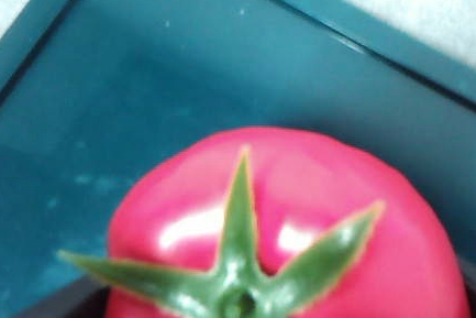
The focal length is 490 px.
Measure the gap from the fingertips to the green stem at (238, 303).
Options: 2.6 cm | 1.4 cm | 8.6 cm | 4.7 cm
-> 4.7 cm
